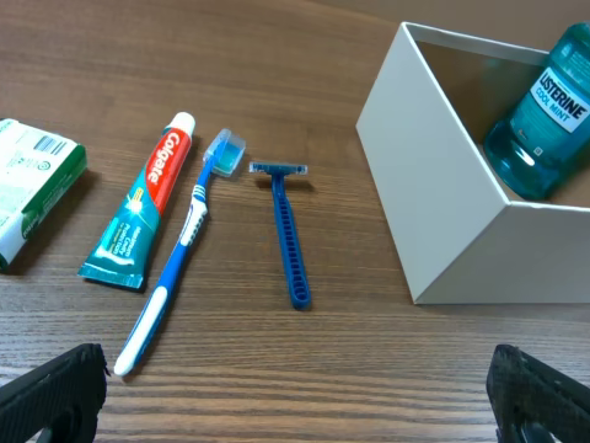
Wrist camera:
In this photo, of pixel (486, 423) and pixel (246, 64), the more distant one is pixel (246, 64).
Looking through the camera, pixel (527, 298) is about 10.8in away.
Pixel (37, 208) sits 8.8in from the camera.
